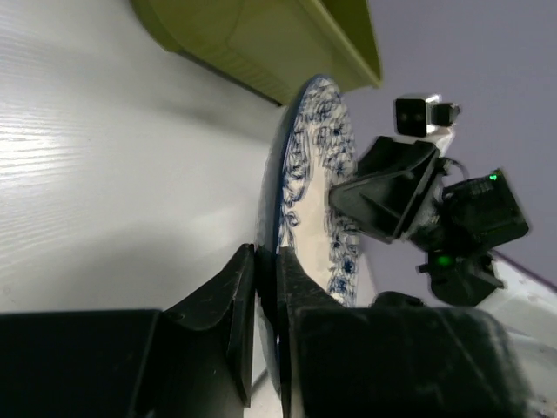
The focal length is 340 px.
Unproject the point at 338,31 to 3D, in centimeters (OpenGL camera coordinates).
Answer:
(5.8, 18.3, -34.0)

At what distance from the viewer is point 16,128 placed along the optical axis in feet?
0.721

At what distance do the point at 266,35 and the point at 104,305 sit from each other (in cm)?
28.9

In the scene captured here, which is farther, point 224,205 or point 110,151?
point 224,205

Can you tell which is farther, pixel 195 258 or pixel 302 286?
pixel 195 258

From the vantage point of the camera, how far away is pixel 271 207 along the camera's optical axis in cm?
13.4

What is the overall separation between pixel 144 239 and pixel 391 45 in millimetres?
643

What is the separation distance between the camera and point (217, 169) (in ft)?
1.301

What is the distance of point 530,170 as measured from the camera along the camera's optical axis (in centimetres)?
62.9

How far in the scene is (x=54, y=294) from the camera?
21.9cm

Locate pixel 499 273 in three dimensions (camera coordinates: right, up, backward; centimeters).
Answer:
(25.4, -6.9, -39.1)

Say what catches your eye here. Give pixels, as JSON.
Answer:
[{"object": "plate", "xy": [318, 174]}]

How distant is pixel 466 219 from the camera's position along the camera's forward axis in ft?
1.136

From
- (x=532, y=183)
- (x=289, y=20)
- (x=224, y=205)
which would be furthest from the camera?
(x=532, y=183)

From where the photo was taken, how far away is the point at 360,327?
33 mm

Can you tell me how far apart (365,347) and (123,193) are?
285 mm

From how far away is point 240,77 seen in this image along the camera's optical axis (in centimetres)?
44.0

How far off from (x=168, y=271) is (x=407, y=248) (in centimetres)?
60.3
